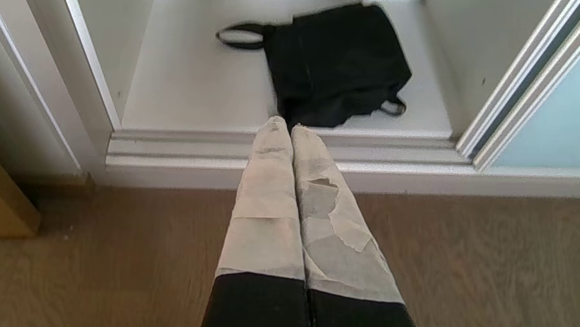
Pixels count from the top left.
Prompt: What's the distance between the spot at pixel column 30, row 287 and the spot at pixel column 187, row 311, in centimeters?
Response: 28.0 centimeters.

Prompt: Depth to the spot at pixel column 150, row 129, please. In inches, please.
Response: 32.2 inches.

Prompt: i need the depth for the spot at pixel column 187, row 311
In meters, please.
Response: 0.695 meters.

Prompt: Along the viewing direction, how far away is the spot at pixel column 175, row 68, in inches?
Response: 36.1 inches.

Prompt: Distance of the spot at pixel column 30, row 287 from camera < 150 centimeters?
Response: Yes.

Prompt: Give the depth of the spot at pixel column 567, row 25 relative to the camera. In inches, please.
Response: 23.7 inches.

